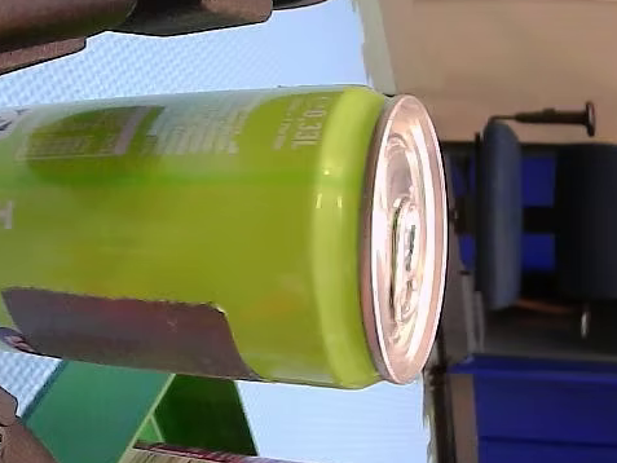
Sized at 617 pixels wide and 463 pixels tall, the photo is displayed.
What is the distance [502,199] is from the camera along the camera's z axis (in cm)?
208.3

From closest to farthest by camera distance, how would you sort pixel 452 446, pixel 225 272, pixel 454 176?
pixel 225 272 < pixel 454 176 < pixel 452 446

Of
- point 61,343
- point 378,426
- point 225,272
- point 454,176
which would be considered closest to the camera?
point 225,272

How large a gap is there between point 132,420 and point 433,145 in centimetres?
13.7

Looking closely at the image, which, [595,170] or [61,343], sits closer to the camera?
[61,343]

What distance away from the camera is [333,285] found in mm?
139

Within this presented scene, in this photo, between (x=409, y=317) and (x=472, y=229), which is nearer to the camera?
(x=409, y=317)

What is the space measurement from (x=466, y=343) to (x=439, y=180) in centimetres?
291.4

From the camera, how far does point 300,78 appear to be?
49.9 centimetres

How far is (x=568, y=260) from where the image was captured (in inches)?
93.10

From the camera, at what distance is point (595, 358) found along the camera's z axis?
117.61 inches

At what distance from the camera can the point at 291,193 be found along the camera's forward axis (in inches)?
5.52

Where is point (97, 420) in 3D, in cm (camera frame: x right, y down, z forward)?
(-6.5, 5.9, 26.2)

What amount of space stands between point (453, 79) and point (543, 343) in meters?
1.113

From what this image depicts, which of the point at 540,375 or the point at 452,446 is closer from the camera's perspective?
the point at 540,375

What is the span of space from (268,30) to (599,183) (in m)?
1.991

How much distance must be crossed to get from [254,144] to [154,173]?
0.018m

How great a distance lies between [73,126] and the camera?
0.541ft

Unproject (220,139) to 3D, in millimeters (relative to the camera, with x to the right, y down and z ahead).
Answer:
(-15, -16, 150)

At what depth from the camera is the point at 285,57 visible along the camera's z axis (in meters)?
0.478

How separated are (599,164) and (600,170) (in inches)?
0.59

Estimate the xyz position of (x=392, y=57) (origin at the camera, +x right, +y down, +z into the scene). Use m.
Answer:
(0.261, -0.526, 2.585)

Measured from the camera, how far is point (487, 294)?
2.096 metres
